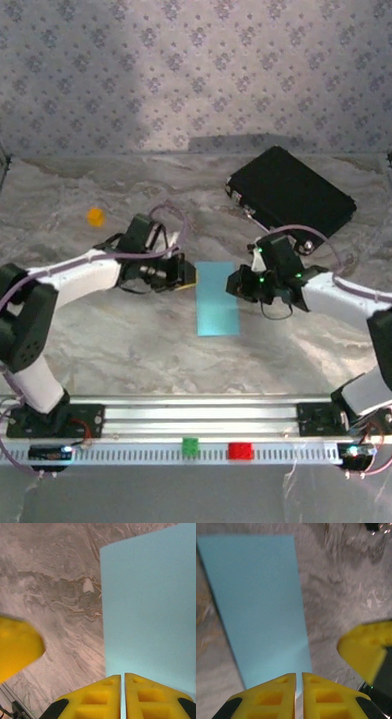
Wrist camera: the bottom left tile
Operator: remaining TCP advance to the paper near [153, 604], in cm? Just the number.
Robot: 6.5
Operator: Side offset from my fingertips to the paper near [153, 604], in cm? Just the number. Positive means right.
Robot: 2.8
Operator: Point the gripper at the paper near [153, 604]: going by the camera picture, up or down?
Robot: up
